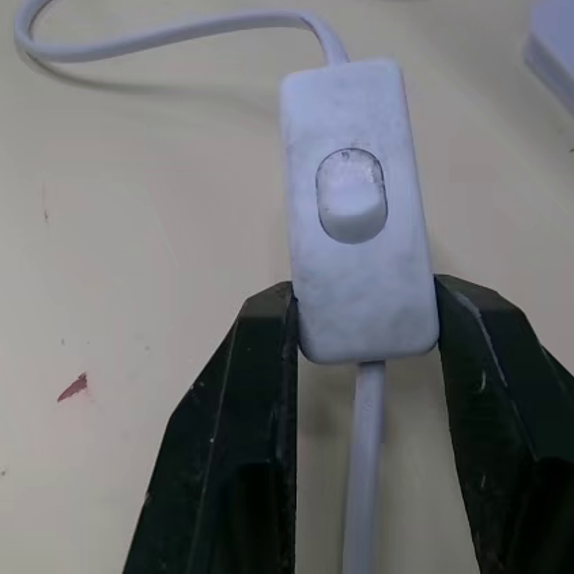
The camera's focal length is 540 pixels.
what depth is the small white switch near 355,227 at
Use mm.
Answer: roughly 89 millimetres
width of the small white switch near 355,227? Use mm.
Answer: roughly 11 millimetres
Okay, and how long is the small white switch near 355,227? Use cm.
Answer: roughly 1.7 centimetres
